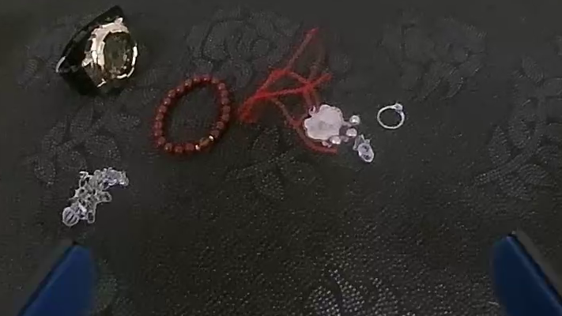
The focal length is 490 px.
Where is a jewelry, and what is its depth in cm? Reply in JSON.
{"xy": [205, 143], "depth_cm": 32.4}
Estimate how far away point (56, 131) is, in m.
0.338
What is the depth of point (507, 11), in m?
0.422
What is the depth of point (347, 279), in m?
0.264
